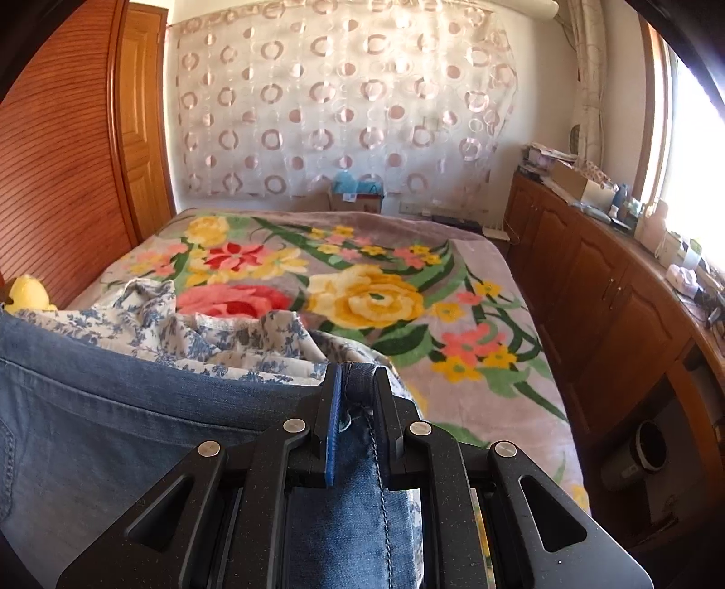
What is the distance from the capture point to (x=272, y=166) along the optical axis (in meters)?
1.637

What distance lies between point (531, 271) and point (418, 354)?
121.0 centimetres

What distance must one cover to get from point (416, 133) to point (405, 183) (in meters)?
0.333

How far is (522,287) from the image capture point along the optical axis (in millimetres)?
1467

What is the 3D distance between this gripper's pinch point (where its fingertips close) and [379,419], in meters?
0.049

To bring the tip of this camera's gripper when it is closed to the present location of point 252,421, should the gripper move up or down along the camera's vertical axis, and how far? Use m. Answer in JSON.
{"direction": "down", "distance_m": 0.020}

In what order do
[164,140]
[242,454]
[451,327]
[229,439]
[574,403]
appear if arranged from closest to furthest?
1. [242,454]
2. [229,439]
3. [451,327]
4. [574,403]
5. [164,140]

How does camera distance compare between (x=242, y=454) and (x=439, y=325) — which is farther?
(x=439, y=325)

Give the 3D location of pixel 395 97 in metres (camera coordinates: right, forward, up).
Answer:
(0.243, 1.324, 1.201)

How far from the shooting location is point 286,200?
70.14 inches

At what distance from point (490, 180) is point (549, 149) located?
1.568ft

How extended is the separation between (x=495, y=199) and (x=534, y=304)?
756 millimetres

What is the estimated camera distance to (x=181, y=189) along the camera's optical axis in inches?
68.99

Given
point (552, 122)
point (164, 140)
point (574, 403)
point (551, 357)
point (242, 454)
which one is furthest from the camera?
point (164, 140)

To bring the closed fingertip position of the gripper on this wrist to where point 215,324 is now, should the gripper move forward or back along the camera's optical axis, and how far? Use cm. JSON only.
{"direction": "forward", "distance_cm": 44.7}

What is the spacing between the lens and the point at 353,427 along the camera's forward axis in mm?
113

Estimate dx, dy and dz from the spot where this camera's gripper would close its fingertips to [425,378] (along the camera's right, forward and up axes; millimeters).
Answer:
(142, 402, -118)

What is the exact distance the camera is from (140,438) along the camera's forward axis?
11.7cm

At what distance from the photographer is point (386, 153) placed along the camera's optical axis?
155.9cm

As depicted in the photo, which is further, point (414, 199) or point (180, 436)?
point (414, 199)

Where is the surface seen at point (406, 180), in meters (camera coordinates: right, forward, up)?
(0.331, 1.630, 0.761)

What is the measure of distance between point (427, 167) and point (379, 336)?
1.368 metres

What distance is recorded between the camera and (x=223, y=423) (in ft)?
0.384

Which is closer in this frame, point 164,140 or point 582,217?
point 582,217

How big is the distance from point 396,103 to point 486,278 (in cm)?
122.6

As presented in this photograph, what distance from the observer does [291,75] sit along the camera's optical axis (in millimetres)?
1262

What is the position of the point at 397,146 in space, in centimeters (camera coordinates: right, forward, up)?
(26.4, 152.3, 94.9)
